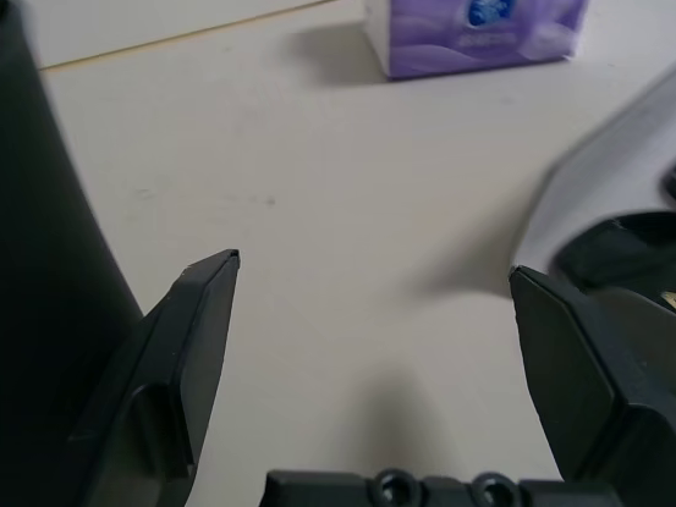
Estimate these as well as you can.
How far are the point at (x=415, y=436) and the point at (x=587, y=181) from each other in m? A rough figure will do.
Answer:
0.12 metres
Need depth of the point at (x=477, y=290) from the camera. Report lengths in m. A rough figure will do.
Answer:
0.19 metres
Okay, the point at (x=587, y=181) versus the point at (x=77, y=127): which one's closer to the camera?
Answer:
the point at (x=587, y=181)
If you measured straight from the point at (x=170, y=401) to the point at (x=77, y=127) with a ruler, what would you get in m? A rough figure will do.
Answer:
0.27 metres
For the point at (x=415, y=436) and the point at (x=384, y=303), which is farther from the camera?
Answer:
the point at (x=384, y=303)
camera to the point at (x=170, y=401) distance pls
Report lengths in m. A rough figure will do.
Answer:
0.08 metres
